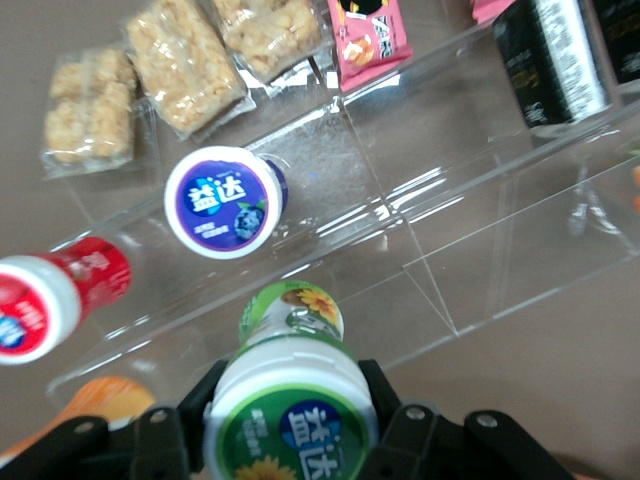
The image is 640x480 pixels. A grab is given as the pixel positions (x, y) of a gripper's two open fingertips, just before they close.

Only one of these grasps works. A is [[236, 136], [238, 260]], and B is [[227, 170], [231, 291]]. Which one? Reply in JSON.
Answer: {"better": "A", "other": "finger_hits_object"}

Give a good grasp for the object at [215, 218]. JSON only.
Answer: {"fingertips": [[211, 131], [259, 262]]}

